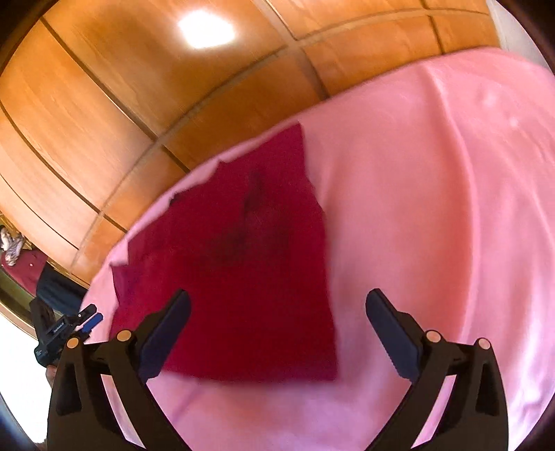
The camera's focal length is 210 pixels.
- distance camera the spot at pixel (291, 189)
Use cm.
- around 25 cm
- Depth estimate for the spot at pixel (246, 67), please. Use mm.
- around 370 mm
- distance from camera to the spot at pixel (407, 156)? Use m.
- around 0.20 m
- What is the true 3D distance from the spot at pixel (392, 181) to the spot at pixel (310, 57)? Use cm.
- around 38 cm
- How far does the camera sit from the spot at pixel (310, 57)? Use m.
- around 0.36 m
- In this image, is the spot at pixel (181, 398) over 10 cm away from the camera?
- yes
